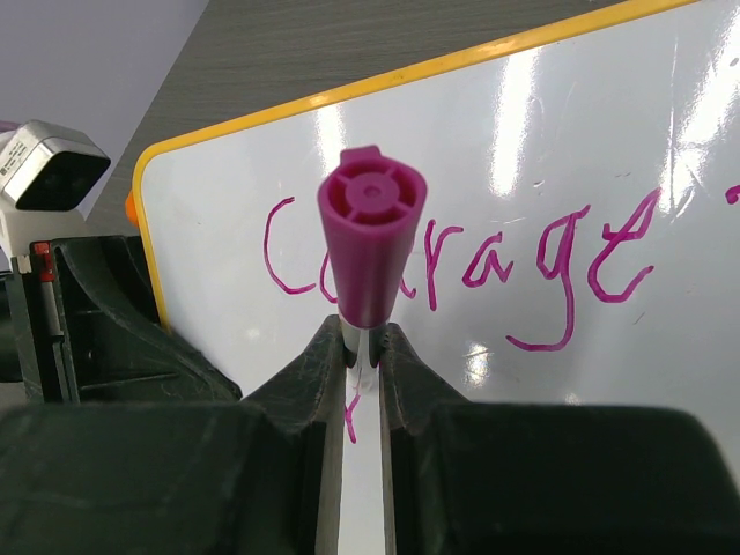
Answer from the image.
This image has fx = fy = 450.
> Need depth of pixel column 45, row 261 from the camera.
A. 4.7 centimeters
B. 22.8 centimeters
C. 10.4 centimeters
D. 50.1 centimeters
B
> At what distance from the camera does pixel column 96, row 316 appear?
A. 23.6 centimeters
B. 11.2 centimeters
A
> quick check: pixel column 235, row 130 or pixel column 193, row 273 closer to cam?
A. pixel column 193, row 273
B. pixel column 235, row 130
B
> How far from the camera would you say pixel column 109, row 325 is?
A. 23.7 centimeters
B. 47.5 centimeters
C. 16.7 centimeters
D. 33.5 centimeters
A
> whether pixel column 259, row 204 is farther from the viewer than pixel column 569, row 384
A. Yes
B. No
A
